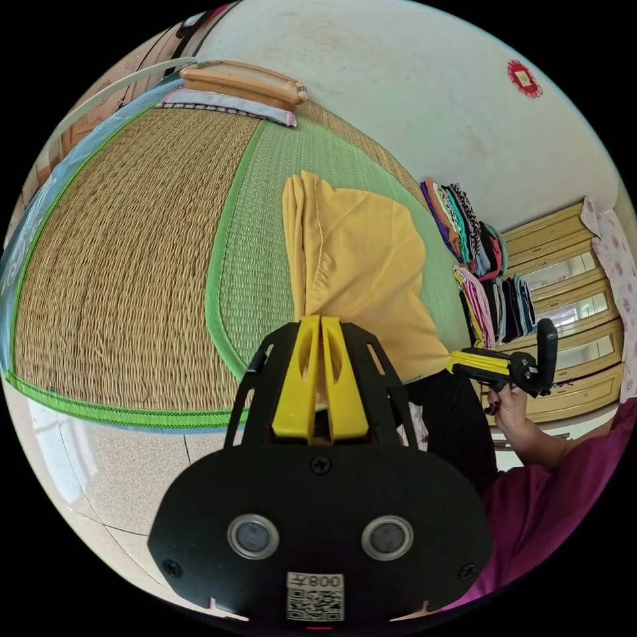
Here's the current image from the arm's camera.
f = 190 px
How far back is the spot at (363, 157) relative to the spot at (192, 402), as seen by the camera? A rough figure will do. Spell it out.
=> four hundred thirteen millimetres
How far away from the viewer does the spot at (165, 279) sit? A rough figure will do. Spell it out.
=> one hundred sixty-nine millimetres
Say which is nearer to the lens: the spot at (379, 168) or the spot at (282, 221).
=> the spot at (282, 221)
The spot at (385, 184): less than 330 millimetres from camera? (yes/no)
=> no
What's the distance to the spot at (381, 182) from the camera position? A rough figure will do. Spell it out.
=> five hundred ninety-nine millimetres
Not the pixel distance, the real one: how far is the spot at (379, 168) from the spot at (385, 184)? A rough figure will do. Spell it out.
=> one hundred twenty-four millimetres
